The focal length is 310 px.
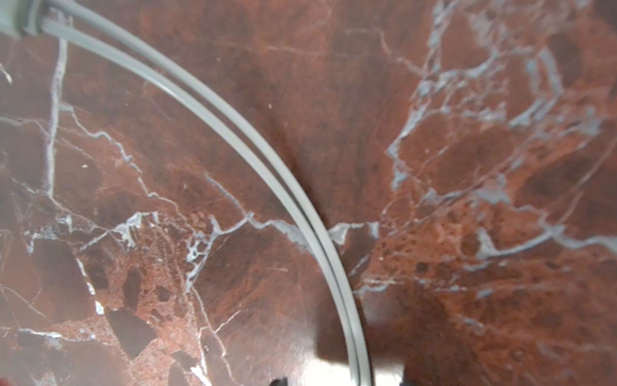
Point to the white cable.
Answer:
(253, 139)

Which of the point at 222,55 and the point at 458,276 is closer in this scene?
the point at 458,276

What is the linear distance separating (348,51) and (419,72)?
0.021 metres

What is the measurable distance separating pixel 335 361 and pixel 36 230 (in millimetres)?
166

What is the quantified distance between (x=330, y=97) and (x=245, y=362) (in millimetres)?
95

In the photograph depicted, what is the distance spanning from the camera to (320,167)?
3.77 inches

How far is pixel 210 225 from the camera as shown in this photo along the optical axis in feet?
0.388

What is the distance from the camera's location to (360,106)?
0.088 m

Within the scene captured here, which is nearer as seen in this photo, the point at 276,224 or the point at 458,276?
the point at 458,276

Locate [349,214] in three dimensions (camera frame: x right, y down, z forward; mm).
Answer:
(13, 6, 93)

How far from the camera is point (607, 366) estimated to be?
6.6 cm

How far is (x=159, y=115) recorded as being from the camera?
0.123m

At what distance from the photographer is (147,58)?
12.3 cm

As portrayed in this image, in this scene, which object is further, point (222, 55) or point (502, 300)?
point (222, 55)

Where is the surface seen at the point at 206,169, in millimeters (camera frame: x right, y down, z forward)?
(-36, -7, 116)

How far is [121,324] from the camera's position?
5.87 inches

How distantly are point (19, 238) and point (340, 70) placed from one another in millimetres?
193

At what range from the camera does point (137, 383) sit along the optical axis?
0.490ft
